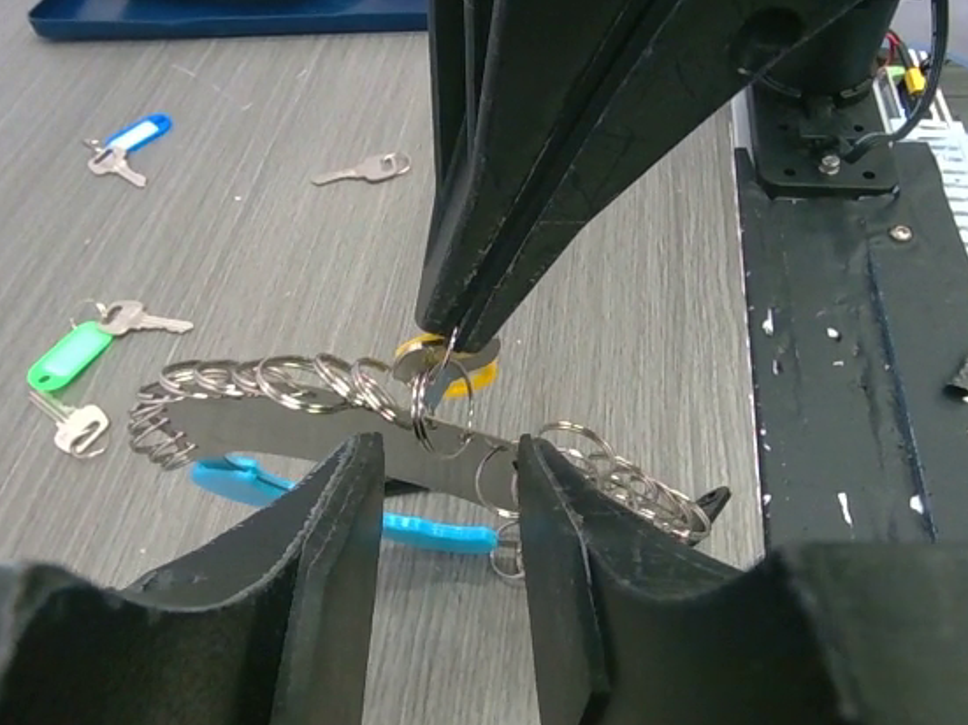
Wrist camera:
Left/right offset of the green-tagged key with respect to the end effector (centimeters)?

left 19.0 cm

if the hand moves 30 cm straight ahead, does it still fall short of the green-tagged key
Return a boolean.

false

